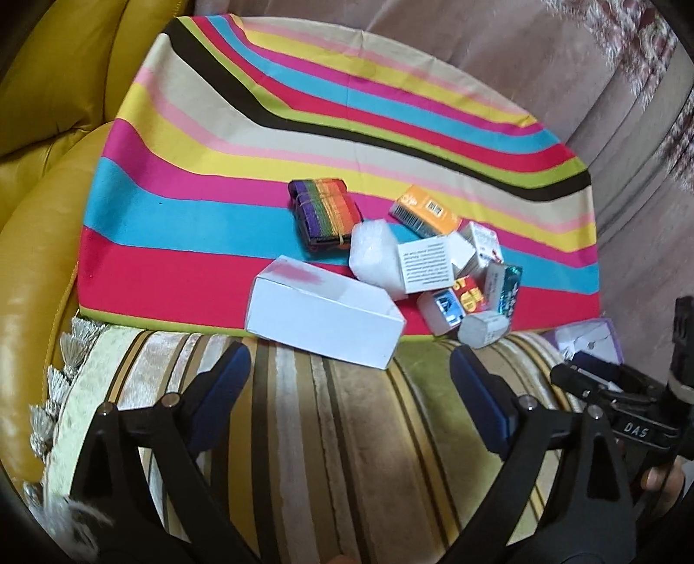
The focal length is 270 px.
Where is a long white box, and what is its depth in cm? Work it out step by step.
Location: (326, 317)
Edge pixels: (251, 289), (399, 337)
Apparent size = √((399 − 251)² + (337 − 289)²) = 156 px
Physical size ≈ 8.6 cm
Distance from the camera = focal length × physical size / apparent size = 270 × 8.6 / 156 = 14.9 cm
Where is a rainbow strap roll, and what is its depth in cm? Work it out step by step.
Location: (326, 213)
Edge pixels: (294, 215), (360, 212)
Apparent size = √((360 − 294)² + (215 − 212)²) = 66 px
Physical size ≈ 5.9 cm
Distance from the camera = focal length × physical size / apparent size = 270 × 5.9 / 66 = 24.1 cm
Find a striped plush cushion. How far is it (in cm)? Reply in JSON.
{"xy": [330, 434], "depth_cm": 10.8}
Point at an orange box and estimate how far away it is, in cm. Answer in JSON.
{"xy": [424, 211], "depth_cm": 28.0}
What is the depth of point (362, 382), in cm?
14.0
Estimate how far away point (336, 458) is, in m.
0.098
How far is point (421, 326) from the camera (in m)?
0.230
